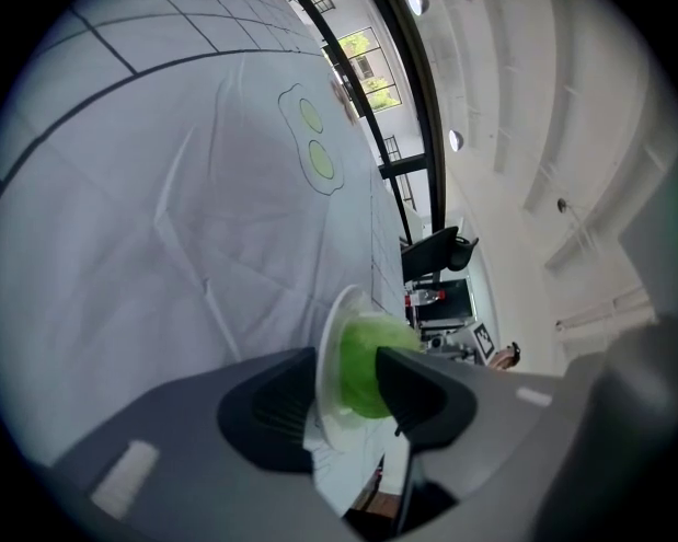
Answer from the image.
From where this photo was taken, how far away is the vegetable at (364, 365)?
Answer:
9.8 centimetres
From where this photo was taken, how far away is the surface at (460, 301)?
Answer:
119.8 centimetres
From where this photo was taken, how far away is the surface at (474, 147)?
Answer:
302.7 centimetres
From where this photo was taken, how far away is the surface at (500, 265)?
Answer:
251.7 centimetres
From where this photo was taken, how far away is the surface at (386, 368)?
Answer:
8.4 centimetres
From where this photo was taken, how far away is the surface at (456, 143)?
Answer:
257.2 centimetres
